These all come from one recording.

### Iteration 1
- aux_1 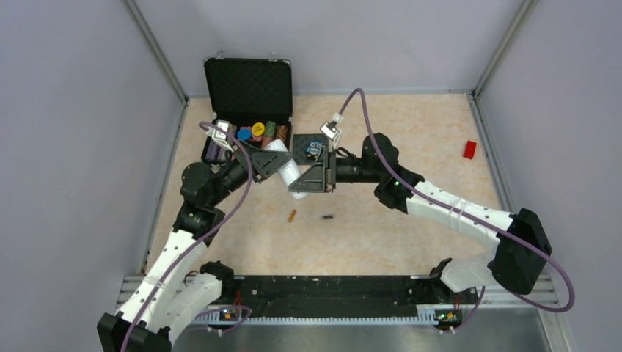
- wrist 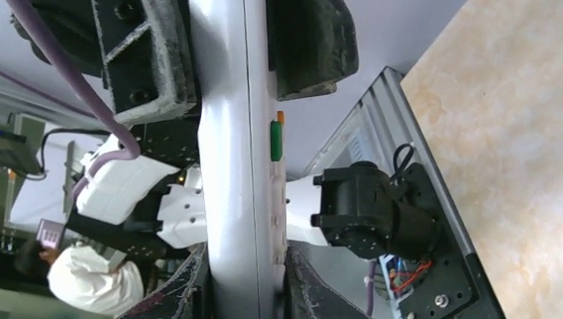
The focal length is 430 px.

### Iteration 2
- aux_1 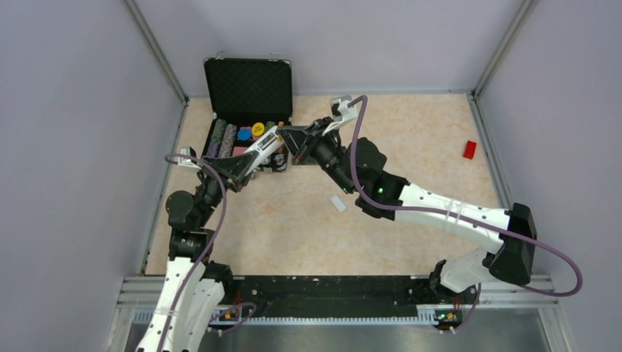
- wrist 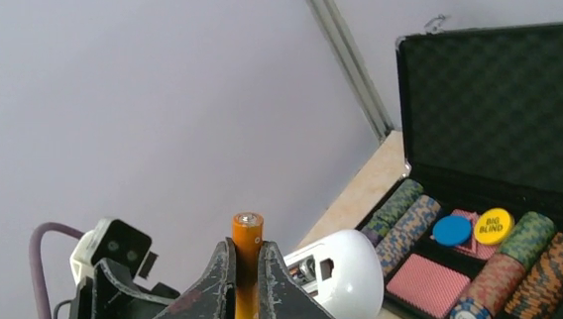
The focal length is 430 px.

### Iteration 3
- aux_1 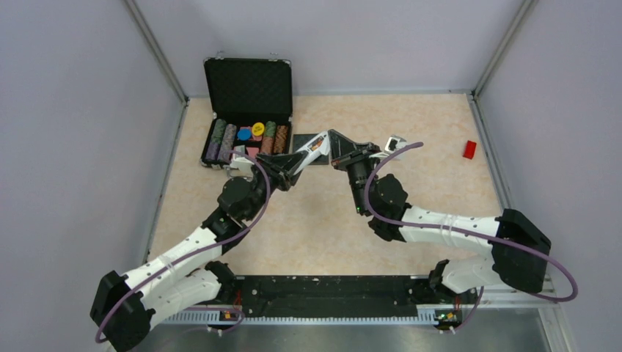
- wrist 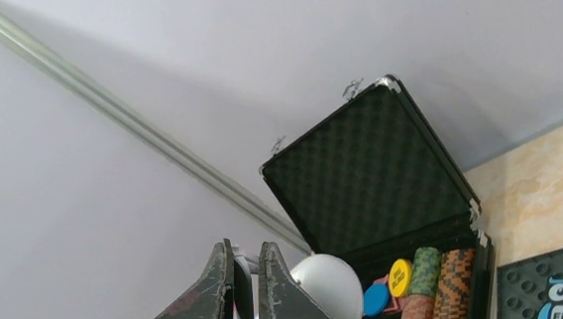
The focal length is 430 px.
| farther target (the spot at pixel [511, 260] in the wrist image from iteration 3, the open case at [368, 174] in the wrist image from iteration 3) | the open case at [368, 174] in the wrist image from iteration 3 |
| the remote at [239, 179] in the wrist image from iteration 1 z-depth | 103 millimeters |
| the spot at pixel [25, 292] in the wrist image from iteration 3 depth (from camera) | 615 millimeters |
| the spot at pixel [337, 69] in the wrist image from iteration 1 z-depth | 100 millimeters |
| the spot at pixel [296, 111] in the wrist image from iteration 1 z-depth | 762 millimeters |
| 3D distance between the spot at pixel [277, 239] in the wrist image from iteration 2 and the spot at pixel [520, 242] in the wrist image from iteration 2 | 422 millimeters |
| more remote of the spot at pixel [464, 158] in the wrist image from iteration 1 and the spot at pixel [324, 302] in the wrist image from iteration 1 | the spot at pixel [464, 158] in the wrist image from iteration 1 |
